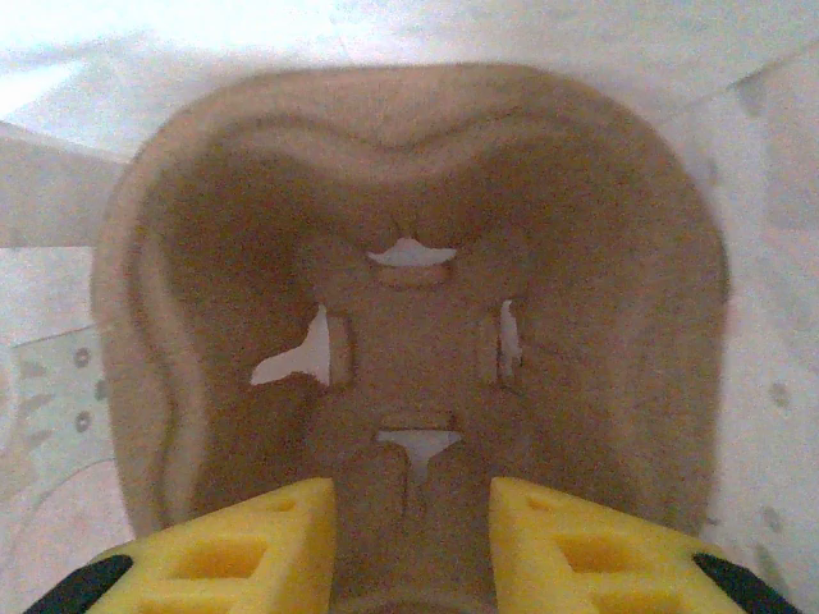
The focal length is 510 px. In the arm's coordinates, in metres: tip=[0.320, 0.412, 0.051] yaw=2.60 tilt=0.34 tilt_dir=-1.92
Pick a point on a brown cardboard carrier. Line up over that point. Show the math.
Brown cardboard carrier: pixel (248, 216)
Spot straight below the gripper: (421, 429)
Offset right in the image ~ -0.035 m
Offset up in the image ~ 0.054 m
Image right, in the arm's axes = (cos(yaw), sin(yaw)) = (cos(2.60), sin(2.60)) = (-0.857, 0.516)
Image up, in the arm's axes = (-sin(yaw), cos(yaw)) = (-0.516, -0.857)
Move = offset right * image right + offset up * image up = -0.035 * (-0.857, 0.516) + 0.054 * (-0.516, -0.857) = (0.002, -0.064) m
New position = tip + move = (0.320, 0.412) + (0.002, -0.064) = (0.322, 0.348) m
Distance to move = sqrt(0.002**2 + (-0.064)**2) = 0.064 m
Already lined up (within 0.02 m)? 0.064 >= 0.02, so no
